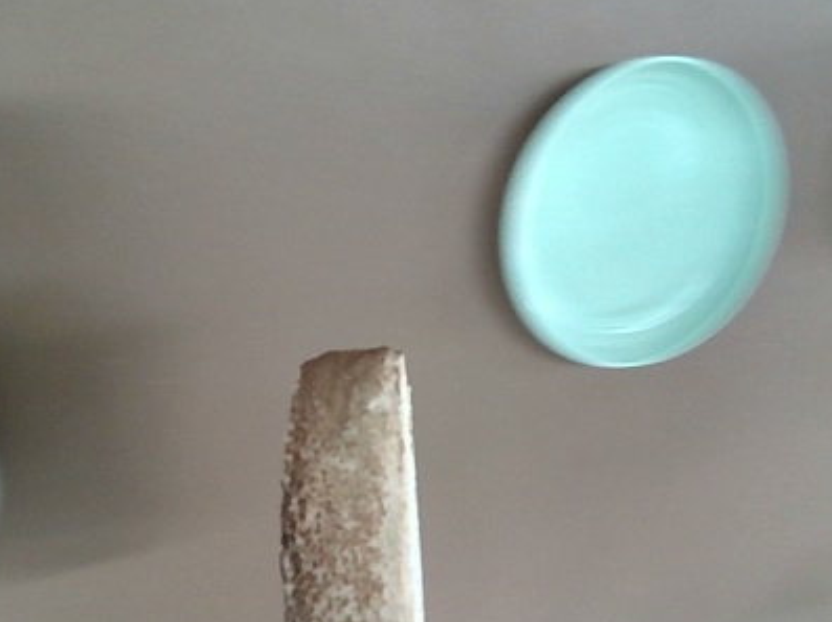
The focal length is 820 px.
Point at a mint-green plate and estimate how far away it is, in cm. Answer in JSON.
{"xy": [646, 206], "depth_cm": 53.4}
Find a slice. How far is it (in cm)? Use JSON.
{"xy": [353, 516], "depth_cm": 12.7}
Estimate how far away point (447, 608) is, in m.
0.621
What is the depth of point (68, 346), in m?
0.454
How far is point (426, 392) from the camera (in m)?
0.542
